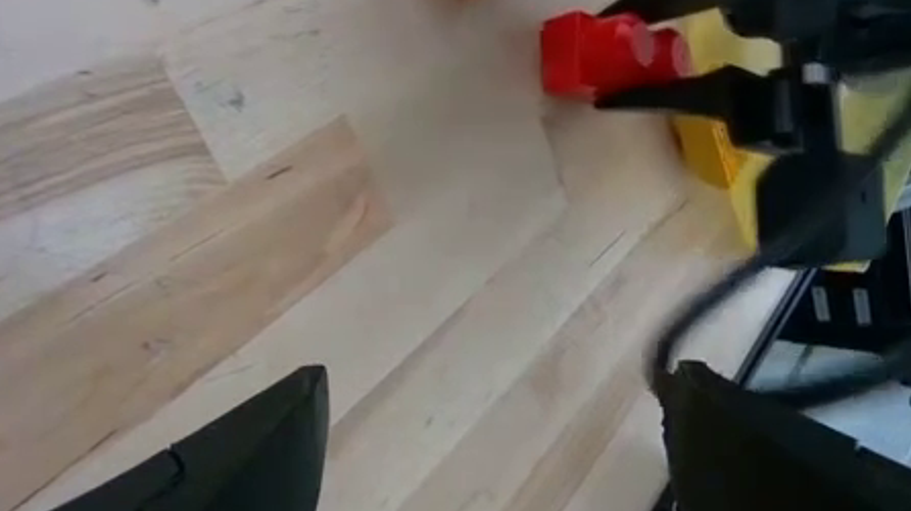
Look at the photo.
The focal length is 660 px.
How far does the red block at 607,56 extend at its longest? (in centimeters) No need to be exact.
Approx. 6 centimeters.

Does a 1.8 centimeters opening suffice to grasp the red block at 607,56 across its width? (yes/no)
No.

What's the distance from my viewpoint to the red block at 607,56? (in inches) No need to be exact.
Approx. 11 inches.

